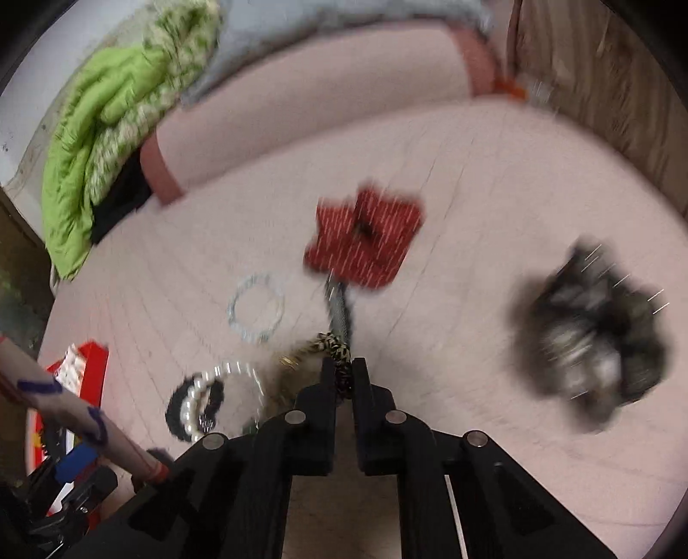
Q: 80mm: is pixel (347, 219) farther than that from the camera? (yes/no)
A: Yes.
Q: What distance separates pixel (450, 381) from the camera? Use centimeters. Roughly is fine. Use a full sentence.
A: The estimated depth of pixel (450, 381) from the camera is 13cm.
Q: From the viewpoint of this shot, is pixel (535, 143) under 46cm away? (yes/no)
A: Yes.
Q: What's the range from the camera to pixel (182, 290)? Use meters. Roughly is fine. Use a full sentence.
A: Seen from the camera, pixel (182, 290) lies at a depth of 0.25m.
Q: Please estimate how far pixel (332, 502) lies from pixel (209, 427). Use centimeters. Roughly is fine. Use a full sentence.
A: Measured point to point, pixel (332, 502) and pixel (209, 427) are 10cm apart.
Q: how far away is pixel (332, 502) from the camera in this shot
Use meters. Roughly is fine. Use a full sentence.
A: The z-distance from the camera to pixel (332, 502) is 0.11m.
